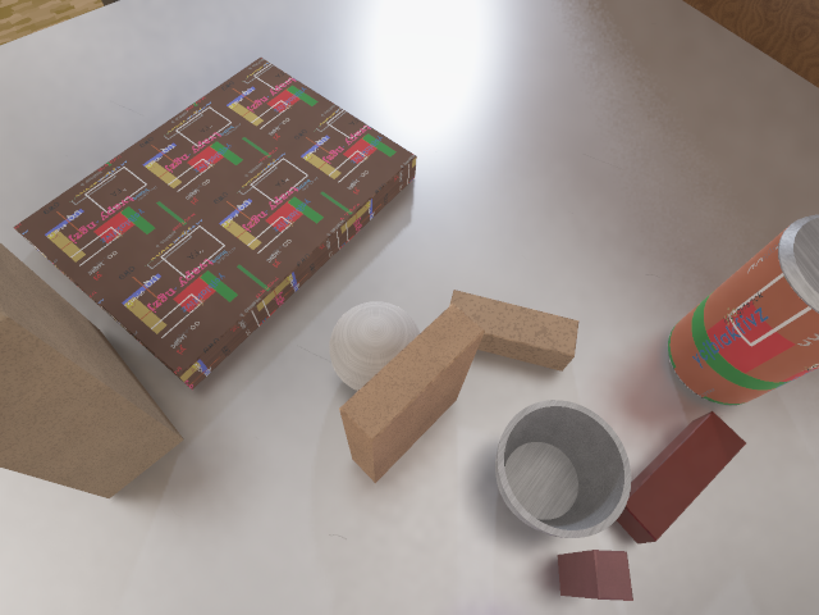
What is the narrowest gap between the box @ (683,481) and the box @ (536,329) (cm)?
7.5
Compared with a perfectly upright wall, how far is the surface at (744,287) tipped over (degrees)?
0
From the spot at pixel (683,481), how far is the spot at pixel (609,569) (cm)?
8.6
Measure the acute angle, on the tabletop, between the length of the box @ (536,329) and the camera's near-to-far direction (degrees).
80
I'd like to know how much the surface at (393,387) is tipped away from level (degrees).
0
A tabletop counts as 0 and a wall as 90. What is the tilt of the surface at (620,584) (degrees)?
0
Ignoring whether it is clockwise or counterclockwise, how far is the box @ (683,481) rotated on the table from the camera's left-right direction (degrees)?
39
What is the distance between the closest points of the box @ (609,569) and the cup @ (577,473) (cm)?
0.6
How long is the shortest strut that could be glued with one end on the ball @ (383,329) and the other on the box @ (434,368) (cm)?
0.5
